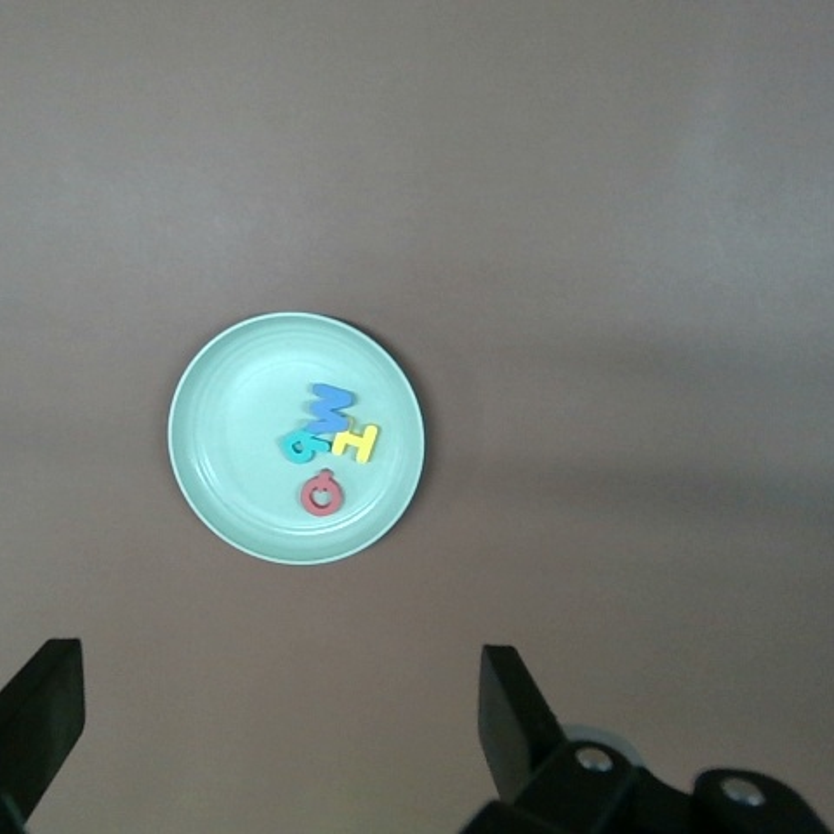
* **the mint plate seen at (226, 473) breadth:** 200 mm
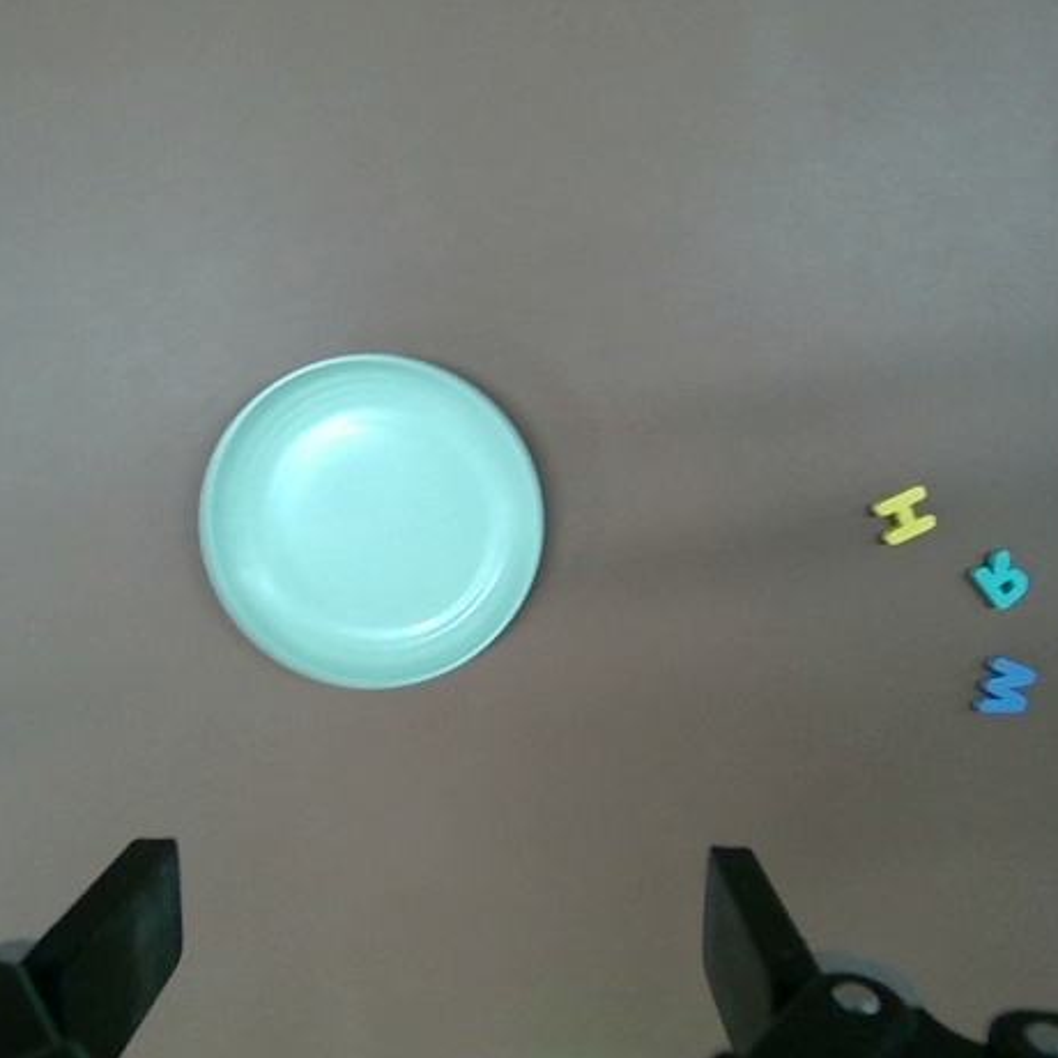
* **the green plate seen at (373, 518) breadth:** 200 mm
